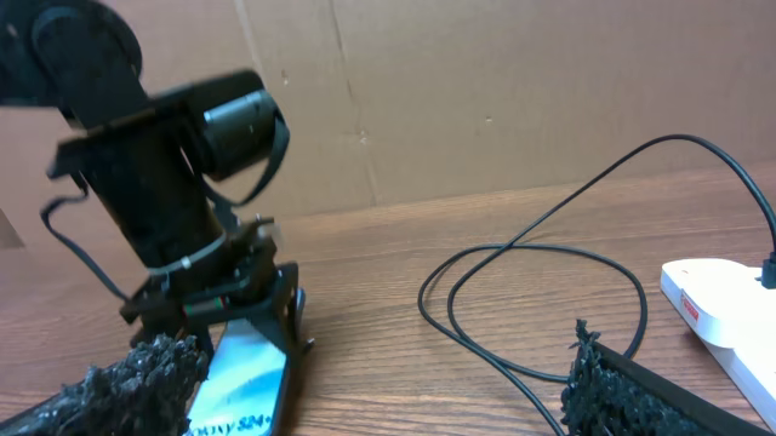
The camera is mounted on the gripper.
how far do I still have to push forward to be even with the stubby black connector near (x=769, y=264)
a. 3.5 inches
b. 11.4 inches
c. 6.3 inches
c
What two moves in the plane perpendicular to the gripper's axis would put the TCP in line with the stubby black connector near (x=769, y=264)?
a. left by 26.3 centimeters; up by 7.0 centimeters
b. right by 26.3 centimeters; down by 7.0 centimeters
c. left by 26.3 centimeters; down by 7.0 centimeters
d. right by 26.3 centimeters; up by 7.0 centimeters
b
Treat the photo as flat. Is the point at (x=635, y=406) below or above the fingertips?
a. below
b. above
a
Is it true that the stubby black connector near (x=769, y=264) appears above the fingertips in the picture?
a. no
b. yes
b
